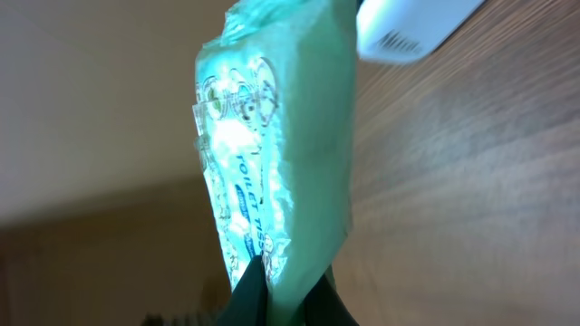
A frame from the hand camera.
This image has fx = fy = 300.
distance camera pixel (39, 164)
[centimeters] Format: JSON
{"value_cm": 55.5}

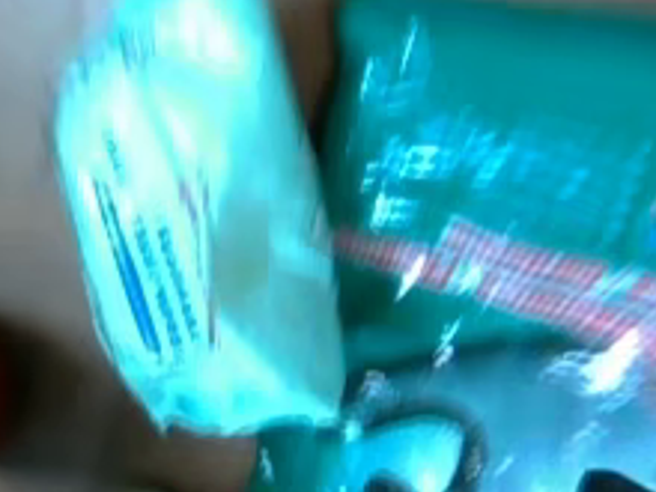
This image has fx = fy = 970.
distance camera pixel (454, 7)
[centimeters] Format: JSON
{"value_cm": 23.1}

